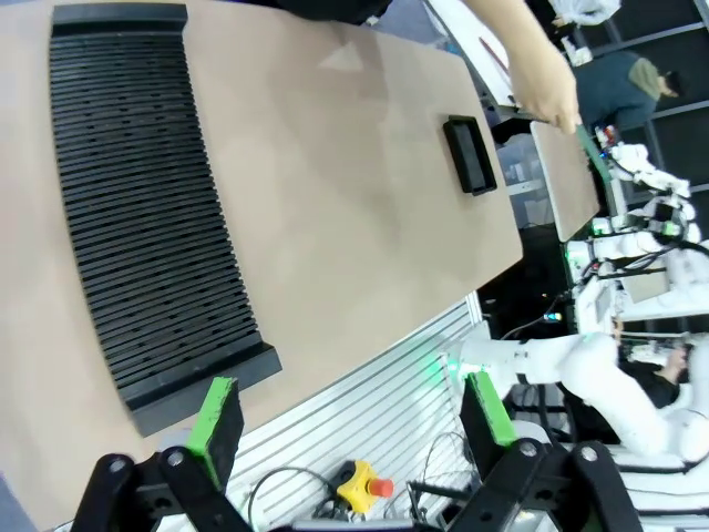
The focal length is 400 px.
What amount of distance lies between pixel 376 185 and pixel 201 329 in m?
0.39

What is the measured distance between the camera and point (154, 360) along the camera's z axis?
1.213 ft

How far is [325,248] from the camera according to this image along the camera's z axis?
58.0 cm

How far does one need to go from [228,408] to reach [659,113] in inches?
193.62

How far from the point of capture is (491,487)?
3.36 inches

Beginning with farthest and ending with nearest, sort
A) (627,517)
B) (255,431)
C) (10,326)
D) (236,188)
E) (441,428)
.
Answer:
(441,428), (255,431), (236,188), (10,326), (627,517)

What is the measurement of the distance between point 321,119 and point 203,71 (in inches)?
8.17

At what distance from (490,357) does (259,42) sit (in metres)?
0.87

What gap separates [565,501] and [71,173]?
453 millimetres

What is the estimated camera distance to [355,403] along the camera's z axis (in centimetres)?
77.7

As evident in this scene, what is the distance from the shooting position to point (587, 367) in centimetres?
75.0

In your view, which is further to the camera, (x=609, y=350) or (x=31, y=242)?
(x=609, y=350)

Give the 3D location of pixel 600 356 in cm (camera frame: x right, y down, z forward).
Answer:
(54.3, 18.5, 75.5)

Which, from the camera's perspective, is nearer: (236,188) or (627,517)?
(627,517)

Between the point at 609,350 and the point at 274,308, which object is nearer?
the point at 274,308

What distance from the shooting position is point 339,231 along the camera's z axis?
0.60 metres

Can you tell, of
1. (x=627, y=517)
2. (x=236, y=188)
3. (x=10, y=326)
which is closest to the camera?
(x=627, y=517)

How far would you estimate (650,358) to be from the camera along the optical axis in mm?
3849

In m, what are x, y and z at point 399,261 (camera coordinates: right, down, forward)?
(0.078, -0.019, 0.688)

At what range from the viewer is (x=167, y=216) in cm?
40.2

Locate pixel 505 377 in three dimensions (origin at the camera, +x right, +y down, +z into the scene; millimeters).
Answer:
(387, 268, 952)

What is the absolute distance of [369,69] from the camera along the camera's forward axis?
2.319 ft

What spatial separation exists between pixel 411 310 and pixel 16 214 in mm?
602
